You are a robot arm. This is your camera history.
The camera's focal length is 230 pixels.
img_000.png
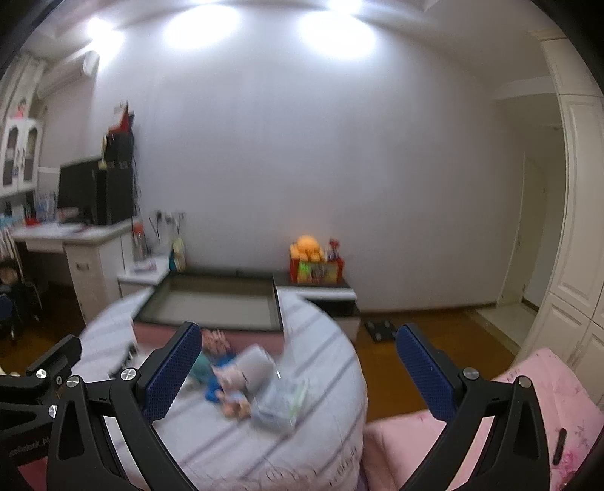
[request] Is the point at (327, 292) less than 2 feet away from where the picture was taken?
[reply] No
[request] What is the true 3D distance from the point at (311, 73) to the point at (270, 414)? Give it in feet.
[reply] About 5.7 feet
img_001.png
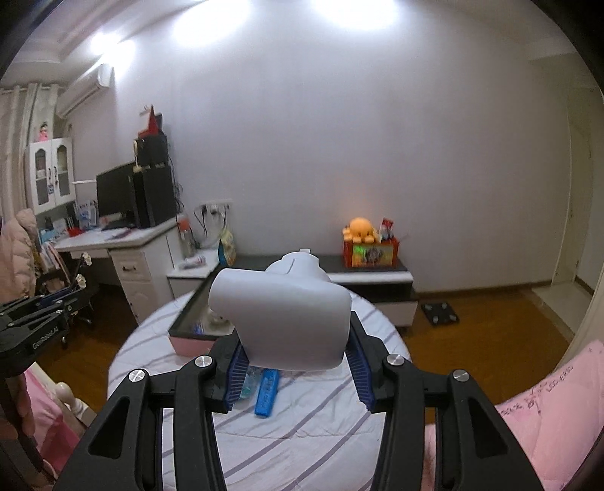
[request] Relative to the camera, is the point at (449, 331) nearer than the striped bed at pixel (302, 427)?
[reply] No
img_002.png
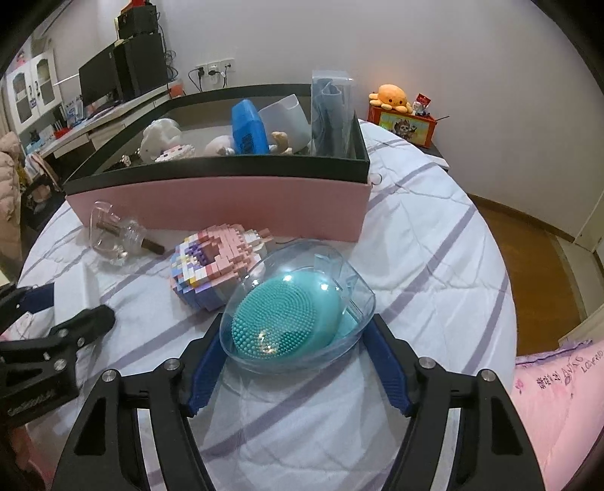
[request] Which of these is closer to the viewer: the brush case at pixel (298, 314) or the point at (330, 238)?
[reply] The brush case at pixel (298, 314)
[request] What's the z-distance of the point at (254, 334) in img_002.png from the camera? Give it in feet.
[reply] About 0.3 feet
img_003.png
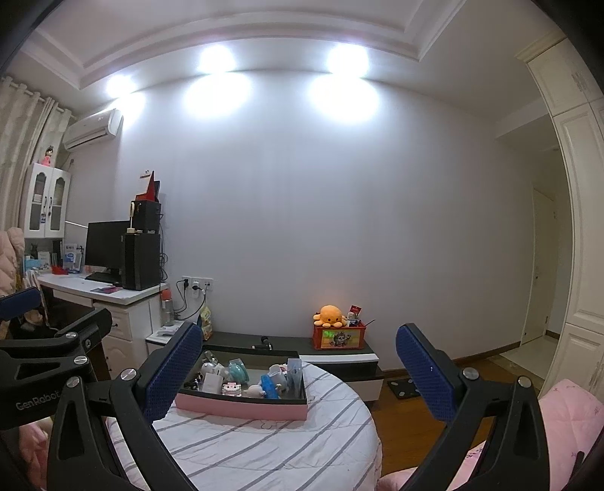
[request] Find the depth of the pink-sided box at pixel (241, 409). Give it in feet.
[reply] About 1.3 feet
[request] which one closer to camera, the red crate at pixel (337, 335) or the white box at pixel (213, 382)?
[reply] The white box
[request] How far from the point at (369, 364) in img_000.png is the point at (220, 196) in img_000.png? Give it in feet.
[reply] About 4.7 feet
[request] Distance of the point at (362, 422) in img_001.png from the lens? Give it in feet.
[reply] About 0.8 feet
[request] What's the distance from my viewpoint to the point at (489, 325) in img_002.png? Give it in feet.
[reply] About 0.3 feet
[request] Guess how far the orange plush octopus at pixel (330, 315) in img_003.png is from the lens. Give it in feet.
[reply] About 4.6 feet
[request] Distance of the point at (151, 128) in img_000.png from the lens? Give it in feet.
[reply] About 3.8 feet
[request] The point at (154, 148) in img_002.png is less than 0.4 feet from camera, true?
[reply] No
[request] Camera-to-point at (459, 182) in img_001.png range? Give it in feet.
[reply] About 4.2 feet
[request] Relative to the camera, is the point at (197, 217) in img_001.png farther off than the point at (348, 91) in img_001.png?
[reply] Yes
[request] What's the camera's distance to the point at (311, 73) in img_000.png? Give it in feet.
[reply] About 4.0 feet
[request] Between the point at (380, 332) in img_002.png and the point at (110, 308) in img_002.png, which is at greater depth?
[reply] The point at (110, 308) in img_002.png
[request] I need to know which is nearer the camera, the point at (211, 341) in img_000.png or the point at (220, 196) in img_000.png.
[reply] The point at (211, 341) in img_000.png
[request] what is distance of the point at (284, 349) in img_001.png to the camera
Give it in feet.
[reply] About 0.3 feet
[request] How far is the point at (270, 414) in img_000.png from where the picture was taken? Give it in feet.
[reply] About 0.8 feet
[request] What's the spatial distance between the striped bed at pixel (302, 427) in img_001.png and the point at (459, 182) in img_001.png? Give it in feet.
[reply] About 5.6 feet
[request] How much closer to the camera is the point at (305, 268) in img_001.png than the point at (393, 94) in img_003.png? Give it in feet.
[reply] 4.7 feet
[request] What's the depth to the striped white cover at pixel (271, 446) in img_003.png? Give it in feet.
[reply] About 1.0 feet
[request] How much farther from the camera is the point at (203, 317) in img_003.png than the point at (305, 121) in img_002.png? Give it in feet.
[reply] 4.0 feet
